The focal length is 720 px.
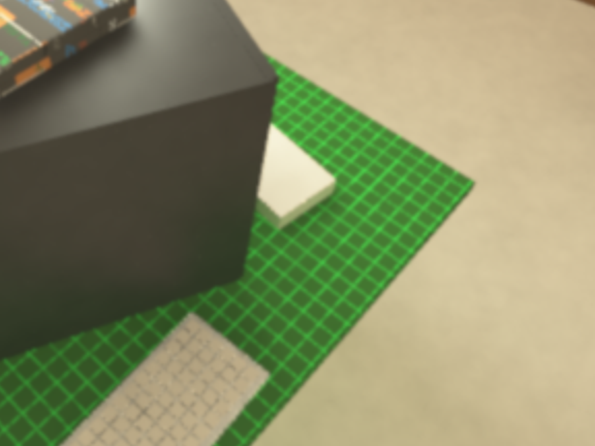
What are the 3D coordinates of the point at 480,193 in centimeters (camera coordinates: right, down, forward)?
(54.8, -9.9, 233.7)

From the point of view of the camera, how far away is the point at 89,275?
0.834 metres

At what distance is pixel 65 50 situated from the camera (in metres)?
0.682

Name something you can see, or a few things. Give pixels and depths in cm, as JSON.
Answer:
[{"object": "book", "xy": [25, 17], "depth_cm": 66.8}]

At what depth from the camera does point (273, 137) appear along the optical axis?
114.3cm

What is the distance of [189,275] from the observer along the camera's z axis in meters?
0.943

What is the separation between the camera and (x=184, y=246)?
0.882 meters

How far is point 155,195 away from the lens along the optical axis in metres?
0.771

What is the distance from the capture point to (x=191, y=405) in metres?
0.891

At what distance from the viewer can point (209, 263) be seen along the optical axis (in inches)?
37.13
